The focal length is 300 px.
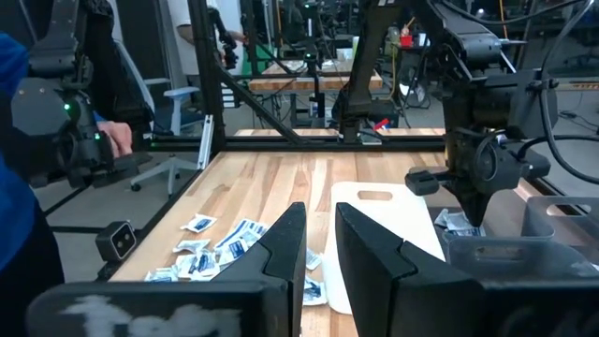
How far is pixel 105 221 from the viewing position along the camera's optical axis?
6.987 ft

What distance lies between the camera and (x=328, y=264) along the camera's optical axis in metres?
0.44

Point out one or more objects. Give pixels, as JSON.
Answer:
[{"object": "person", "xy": [11, 211]}]

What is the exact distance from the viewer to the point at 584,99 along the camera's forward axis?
12.357ft

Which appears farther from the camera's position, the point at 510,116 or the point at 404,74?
the point at 404,74

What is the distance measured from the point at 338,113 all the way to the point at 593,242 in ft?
1.85

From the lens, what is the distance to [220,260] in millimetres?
466

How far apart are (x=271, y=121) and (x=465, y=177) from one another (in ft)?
1.74

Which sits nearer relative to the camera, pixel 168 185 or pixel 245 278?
pixel 245 278

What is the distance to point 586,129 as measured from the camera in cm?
301.8

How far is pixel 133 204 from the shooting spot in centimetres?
230.5

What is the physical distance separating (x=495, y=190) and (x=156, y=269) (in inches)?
19.09

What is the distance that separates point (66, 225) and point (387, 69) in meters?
3.86

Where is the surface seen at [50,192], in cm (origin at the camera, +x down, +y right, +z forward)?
(21.4, -210.1, 253.2)

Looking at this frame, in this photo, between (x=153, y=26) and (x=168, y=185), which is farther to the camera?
(x=153, y=26)

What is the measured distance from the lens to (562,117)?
3.32 m

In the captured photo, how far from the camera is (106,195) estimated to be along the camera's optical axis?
244.2 cm

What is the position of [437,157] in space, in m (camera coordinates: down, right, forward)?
(-0.023, 0.348, 0.756)
